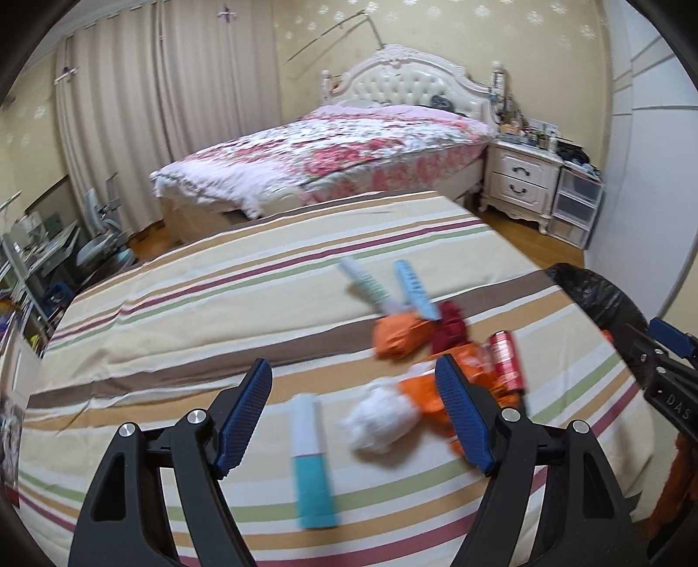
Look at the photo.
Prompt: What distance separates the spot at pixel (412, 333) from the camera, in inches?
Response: 8.0 in

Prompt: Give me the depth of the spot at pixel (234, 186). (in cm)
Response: 61.1 cm

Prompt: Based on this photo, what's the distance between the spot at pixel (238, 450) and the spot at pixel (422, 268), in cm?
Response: 25.5 cm

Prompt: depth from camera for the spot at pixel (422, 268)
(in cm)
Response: 28.4 cm

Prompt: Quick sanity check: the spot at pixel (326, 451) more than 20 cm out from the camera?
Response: no

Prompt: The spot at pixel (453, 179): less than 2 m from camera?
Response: yes

